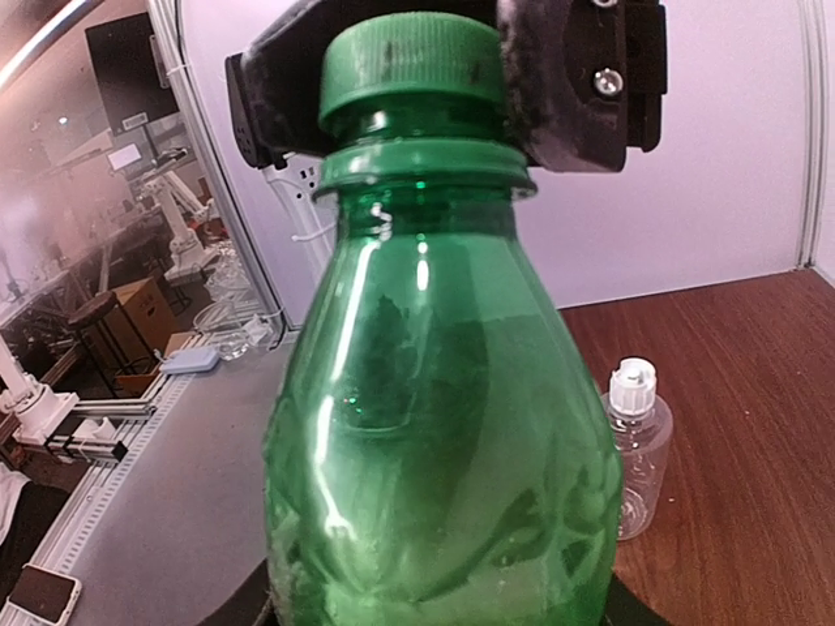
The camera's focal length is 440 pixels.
Question: If someone said the green bottle located at 441,457 is to the right of the white cap located at 633,384 in this photo, would they be right?
Answer: no

Question: Suppose you tipped the photo onto its side so its top edge faced right. Which of the green bottle located at 441,457 or the green cap located at 401,52 would sit nearer the left edge?
Answer: the green bottle

Question: In a horizontally flipped copy of this photo, which side would the green cap located at 401,52 be on compared with the white cap located at 633,384, right or left?
Answer: right

